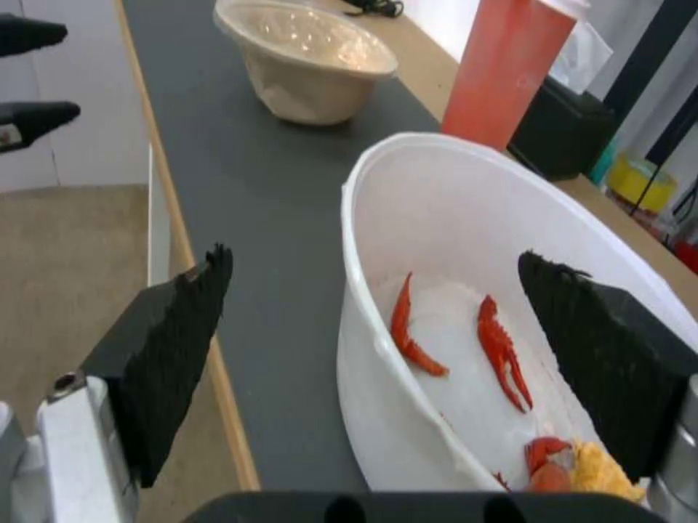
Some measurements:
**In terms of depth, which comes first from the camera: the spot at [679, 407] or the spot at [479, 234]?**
The spot at [679, 407]

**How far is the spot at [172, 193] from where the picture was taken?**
30.9 cm

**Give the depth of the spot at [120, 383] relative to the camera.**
7.1 cm

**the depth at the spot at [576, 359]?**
9.9 cm

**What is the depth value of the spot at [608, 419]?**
8.8 cm

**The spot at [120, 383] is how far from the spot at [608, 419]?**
11.4 cm

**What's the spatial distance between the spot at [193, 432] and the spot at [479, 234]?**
91.4 cm

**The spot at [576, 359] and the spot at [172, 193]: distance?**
31.1 cm

